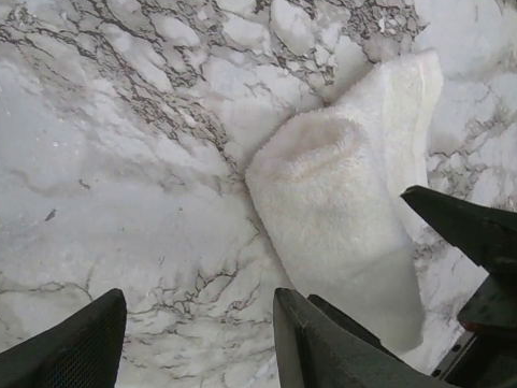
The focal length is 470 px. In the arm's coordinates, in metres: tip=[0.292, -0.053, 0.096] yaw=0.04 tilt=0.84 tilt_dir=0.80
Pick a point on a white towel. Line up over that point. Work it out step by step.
White towel: at (332, 170)
Going straight down, the gripper lands at: (84, 232)
Offset right in the picture ≈ 0.101 m
Offset up in the picture ≈ 0.024 m
Picture right, in the arm's axes = (cos(yaw), sin(yaw)) = (cos(0.04), sin(0.04)) = (0.999, 0.040)
Picture up, in the arm's axes = (-sin(yaw), cos(yaw)) = (-0.040, 0.999)
Move = offset right × picture right + offset up × picture up = 0.101 × (0.999, 0.040) + 0.024 × (-0.040, 0.999) = (0.100, 0.028) m
New position = tip + move = (0.292, -0.053) + (0.100, 0.028) = (0.392, -0.025) m
Distance to move = √(0.100² + 0.028²) = 0.104 m
Lined up already (within 0.02 m)? 0.104 ≥ 0.02, so no
